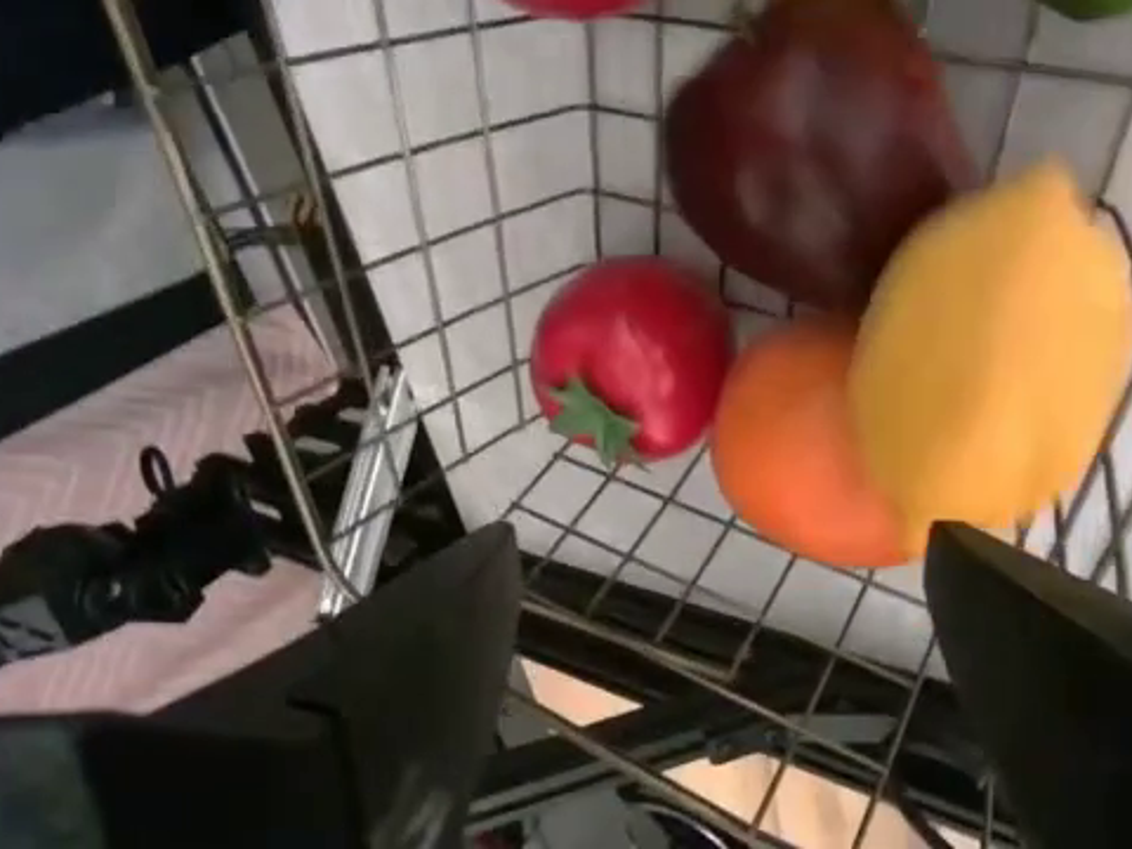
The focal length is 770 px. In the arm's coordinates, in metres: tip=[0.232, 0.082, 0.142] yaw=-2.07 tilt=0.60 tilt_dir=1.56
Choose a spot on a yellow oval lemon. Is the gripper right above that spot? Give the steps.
Yellow oval lemon: pixel (998, 331)
Going straight down, the gripper lands at: (895, 335)
Error right in the picture ~ 0.019 m
Error up in the picture ~ 0.008 m
Picture right, in the arm's axes = (cos(yaw), sin(yaw)) = (cos(-2.07), sin(-2.07)) = (-0.479, -0.878)
Picture up, in the arm's axes = (-sin(yaw), cos(yaw)) = (0.878, -0.479)
Move = error right * picture right + error up * picture up = 0.019 * (-0.479, -0.878) + 0.008 * (0.878, -0.479) = (-0.002, -0.021) m
New position = tip + move = (0.232, 0.082) + (-0.002, -0.021) = (0.230, 0.061) m
Distance to move = sqrt((-0.002)**2 + (-0.021)**2) = 0.021 m
Lined up (within 0.02 m)? 0.021 >= 0.02, so no
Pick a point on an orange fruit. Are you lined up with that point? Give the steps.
Orange fruit: pixel (798, 491)
Going straight down, the gripper lands at: (895, 335)
Error right in the picture ~ -0.019 m
Error up in the picture ~ -0.056 m
Picture right, in the arm's axes = (cos(yaw), sin(yaw)) = (cos(-2.07), sin(-2.07)) = (-0.479, -0.878)
Picture up, in the arm's axes = (-sin(yaw), cos(yaw)) = (0.878, -0.479)
Move = error right * picture right + error up * picture up = -0.019 * (-0.479, -0.878) + (-0.056) * (0.878, -0.479) = (-0.040, 0.044) m
New position = tip + move = (0.232, 0.082) + (-0.040, 0.044) = (0.192, 0.126) m
Distance to move = sqrt((-0.040)**2 + 0.044**2) = 0.059 m
Lined up (within 0.02 m)? 0.059 >= 0.02, so no
